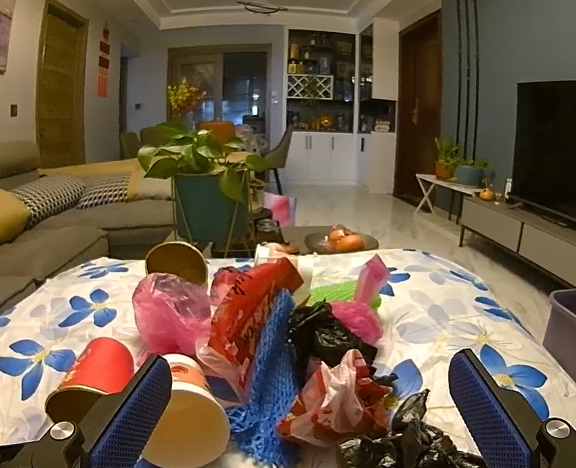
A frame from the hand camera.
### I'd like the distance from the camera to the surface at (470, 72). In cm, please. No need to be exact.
That's 275 cm.

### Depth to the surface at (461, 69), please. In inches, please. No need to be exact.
Estimated at 113 in.

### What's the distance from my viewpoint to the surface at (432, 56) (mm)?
The camera is 3442 mm from the surface at (432, 56).

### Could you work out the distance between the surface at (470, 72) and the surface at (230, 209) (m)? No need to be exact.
It's about 3.05 m.

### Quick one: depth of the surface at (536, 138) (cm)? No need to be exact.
I'd estimate 183 cm.

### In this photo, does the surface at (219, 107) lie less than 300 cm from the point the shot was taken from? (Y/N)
N

